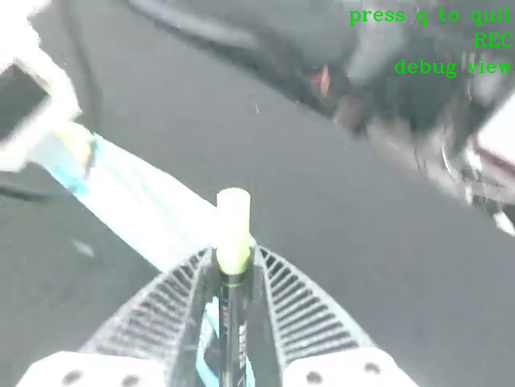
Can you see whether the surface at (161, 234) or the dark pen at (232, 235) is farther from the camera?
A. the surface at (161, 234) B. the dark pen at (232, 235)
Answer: A.
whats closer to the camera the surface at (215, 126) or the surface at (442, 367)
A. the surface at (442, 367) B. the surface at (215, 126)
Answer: A.
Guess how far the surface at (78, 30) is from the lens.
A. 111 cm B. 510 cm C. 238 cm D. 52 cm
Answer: D.
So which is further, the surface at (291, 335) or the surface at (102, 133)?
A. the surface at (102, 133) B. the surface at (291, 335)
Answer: A.
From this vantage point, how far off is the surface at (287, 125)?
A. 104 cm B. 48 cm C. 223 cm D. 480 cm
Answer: B.
